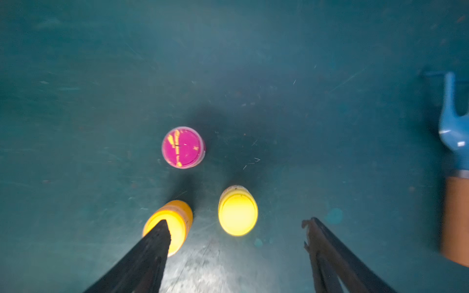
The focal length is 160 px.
How far is the yellow lid located at (x=237, y=206) from me, looking through this camera? Answer in a sentence. -> The z-distance from the camera to the yellow lid located at (x=237, y=206) is 14 cm.
Is the yellow lid located at (x=237, y=206) more than 8 cm in width? (Y/N) -> N
Tell me how far it is between the orange-yellow paint jar located at (x=175, y=212) and the yellow lid located at (x=237, y=206). Answer in a sentence. -> The distance from the orange-yellow paint jar located at (x=175, y=212) to the yellow lid located at (x=237, y=206) is 5 cm.
For this image, determine the depth of the orange-yellow paint jar located at (x=175, y=212). Answer in a sentence. -> The camera is separated from the orange-yellow paint jar located at (x=175, y=212) by 14 cm.
